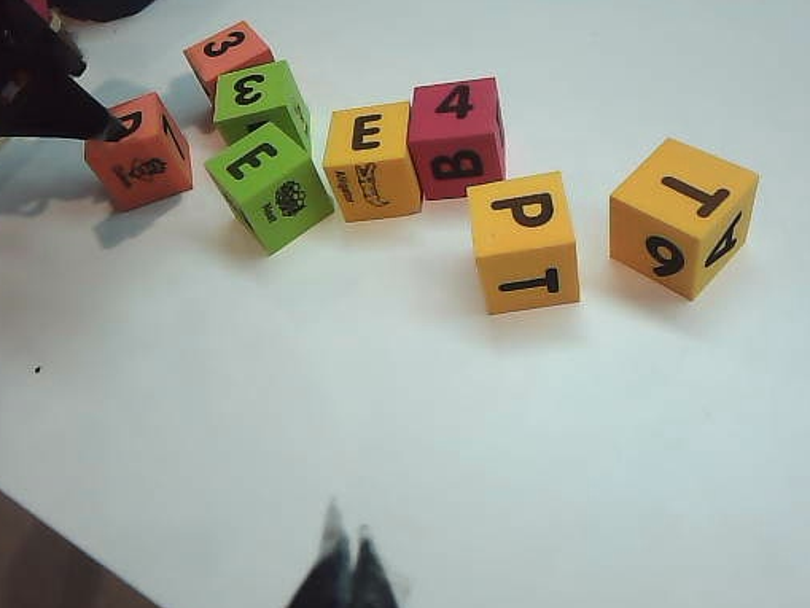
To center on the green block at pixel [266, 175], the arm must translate left.
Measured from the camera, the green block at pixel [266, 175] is 429 millimeters away.
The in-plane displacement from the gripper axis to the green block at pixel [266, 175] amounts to 88 millimeters left and 95 millimeters down.
